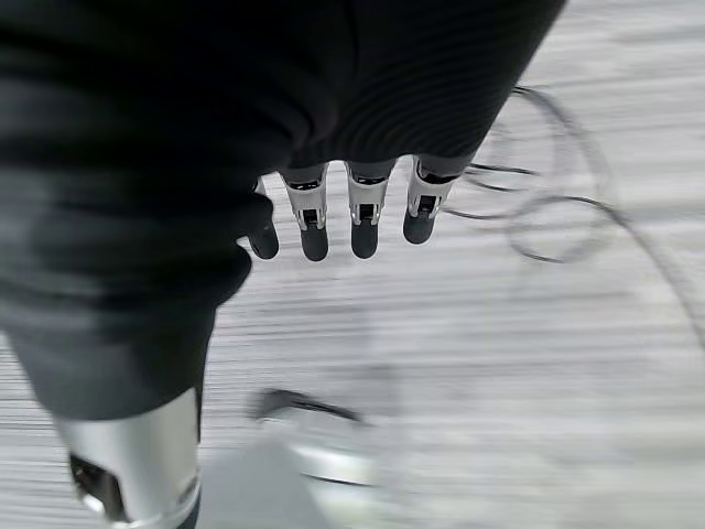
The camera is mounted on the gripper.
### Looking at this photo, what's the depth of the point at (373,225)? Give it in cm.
18.1

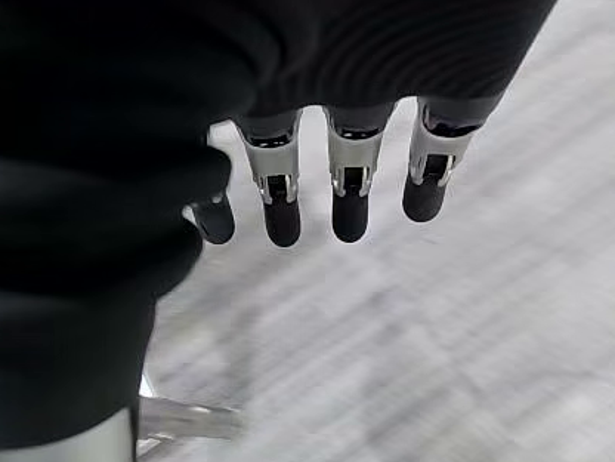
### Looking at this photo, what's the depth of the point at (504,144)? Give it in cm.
66.2

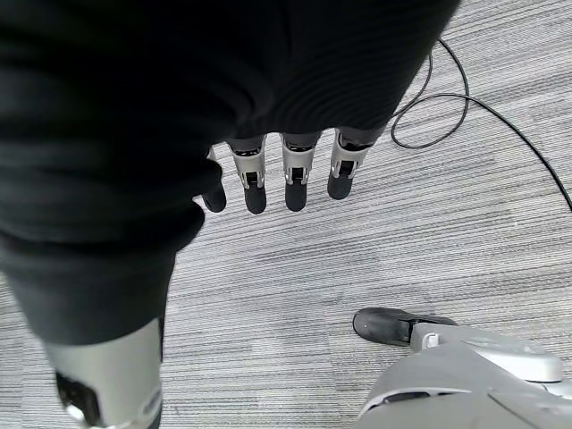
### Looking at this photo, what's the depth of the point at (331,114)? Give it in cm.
8.8

